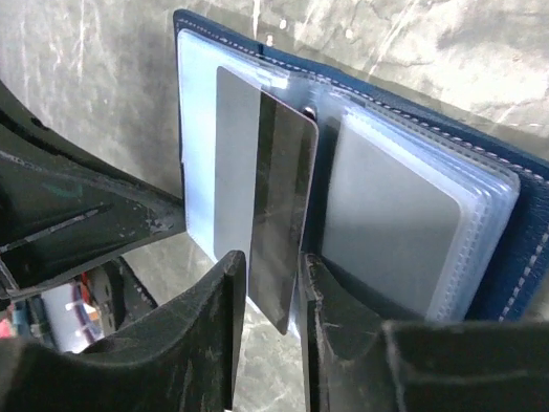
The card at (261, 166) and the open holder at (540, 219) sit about 3 inches from each other.
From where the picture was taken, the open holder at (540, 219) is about 4 inches away.
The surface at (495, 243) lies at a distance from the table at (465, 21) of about 2 inches.
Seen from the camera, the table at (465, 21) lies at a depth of 4 inches.
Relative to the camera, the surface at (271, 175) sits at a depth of 6 inches.
